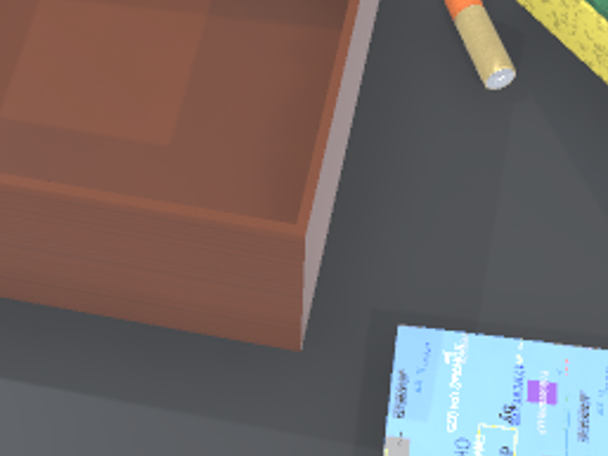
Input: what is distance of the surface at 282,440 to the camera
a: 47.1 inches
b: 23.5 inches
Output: b
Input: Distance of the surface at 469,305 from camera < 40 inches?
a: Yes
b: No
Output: a
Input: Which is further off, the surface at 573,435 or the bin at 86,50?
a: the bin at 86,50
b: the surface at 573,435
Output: a
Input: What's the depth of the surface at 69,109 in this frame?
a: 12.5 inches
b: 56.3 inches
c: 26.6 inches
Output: c
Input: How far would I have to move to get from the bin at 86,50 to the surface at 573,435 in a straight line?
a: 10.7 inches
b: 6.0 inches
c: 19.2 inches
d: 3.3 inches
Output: a
